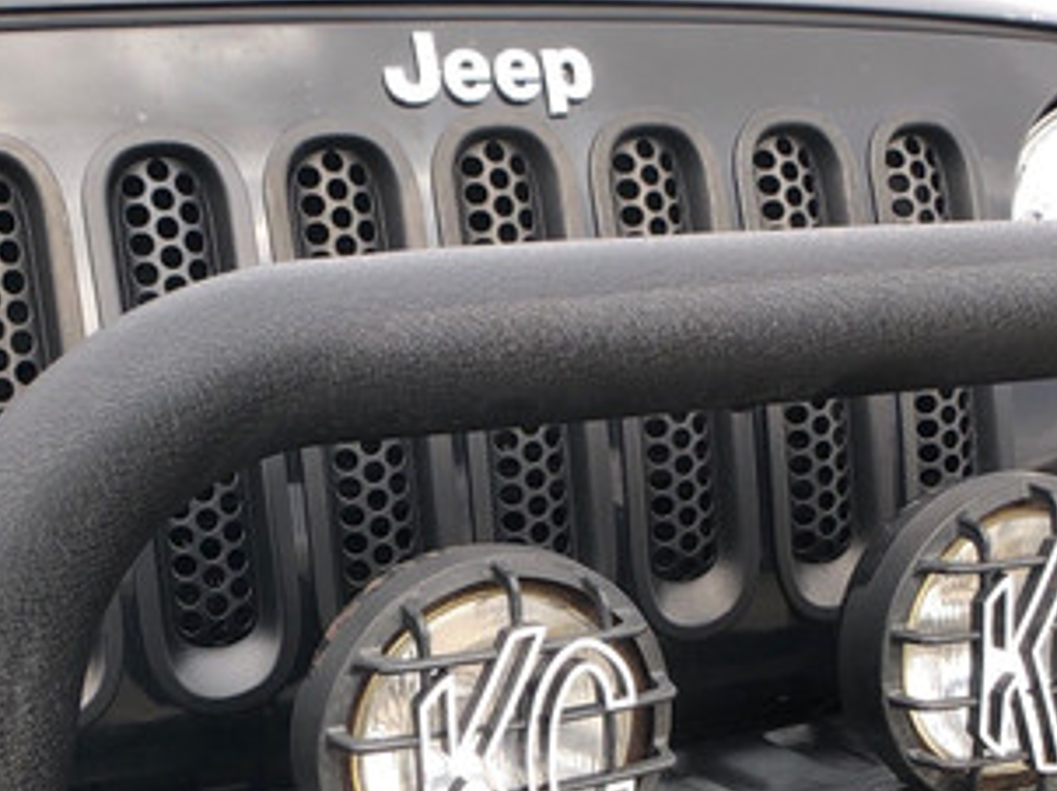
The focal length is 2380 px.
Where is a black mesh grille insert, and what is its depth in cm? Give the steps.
Position in the image: (222, 509)
Opposite edges: (155, 152), (222, 645)
Size in pixels = √((222 − 155)² + (645 − 152)²) = 498 px
Real size ≈ 27.1 cm
Distance = focal length × real size / size in pixels = 2380 × 27.1 / 498 = 129.5 cm
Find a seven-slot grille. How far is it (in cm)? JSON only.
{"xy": [425, 470], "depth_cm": 132.2}
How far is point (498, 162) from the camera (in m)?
1.352
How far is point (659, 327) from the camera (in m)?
1.096
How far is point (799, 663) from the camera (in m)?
1.442
